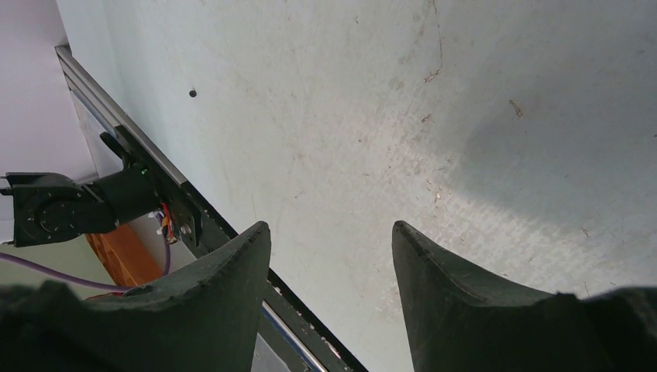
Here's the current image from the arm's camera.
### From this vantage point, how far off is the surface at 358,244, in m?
0.220 metres

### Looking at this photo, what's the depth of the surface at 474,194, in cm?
15.0 centimetres

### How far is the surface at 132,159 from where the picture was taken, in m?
0.446 metres

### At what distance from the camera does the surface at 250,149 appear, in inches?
10.3 inches

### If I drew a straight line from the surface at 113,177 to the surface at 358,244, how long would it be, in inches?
13.3 inches

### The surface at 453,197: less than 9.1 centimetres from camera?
No

